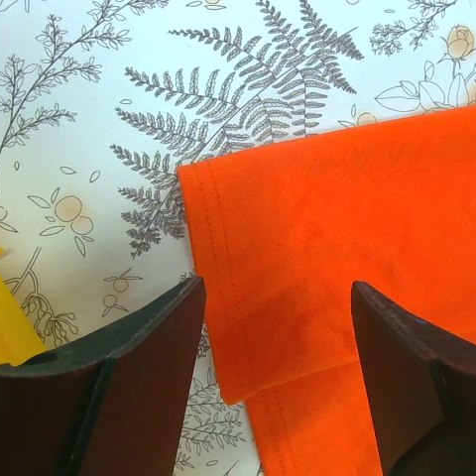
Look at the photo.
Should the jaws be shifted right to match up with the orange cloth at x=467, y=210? yes
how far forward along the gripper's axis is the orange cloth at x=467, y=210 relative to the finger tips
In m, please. 0.067m
